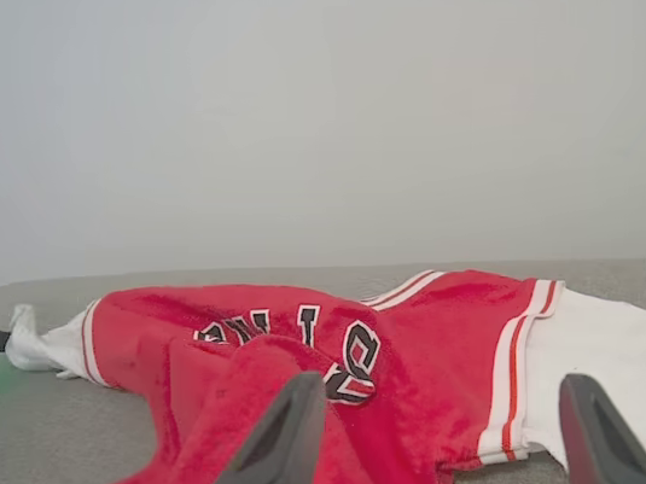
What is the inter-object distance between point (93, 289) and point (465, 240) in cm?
36.8

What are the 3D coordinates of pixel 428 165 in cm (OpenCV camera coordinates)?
(10.9, -7.9, 62.6)

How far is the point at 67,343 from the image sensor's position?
16.12 inches

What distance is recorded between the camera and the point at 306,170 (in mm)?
685

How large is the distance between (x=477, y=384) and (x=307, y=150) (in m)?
0.435

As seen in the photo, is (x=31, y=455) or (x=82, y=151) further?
(x=82, y=151)

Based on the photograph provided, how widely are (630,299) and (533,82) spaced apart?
0.276 metres

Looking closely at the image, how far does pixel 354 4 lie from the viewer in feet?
1.927

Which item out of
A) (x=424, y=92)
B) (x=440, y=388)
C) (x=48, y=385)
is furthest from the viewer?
(x=424, y=92)

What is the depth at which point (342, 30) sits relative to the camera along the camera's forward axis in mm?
602

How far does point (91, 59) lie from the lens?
726 millimetres

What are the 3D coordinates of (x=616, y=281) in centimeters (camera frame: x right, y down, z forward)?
(19.2, 2.4, 36.6)

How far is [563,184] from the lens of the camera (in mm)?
577

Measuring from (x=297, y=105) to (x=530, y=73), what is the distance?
239 mm

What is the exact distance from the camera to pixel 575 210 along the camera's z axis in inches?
22.96

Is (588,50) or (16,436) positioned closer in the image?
(16,436)

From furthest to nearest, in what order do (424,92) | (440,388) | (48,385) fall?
(424,92), (48,385), (440,388)

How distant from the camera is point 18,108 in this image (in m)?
0.796

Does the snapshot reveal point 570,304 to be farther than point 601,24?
No

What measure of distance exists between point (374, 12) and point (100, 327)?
15.03 inches

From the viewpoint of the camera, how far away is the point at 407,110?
2.001 ft

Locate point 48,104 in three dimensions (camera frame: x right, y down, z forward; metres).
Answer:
(-0.308, -0.153, 0.777)

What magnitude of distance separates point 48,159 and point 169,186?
0.534 ft
